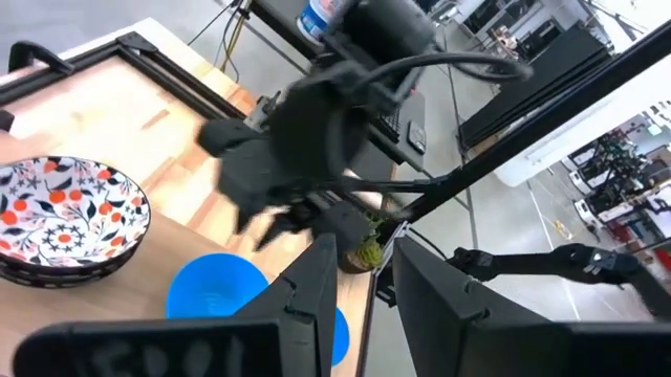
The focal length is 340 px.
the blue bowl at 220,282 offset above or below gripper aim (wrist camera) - Down: 18.4 centimeters
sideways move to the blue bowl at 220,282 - Left: 15.2 centimeters
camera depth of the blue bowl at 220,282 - 40.5 centimeters
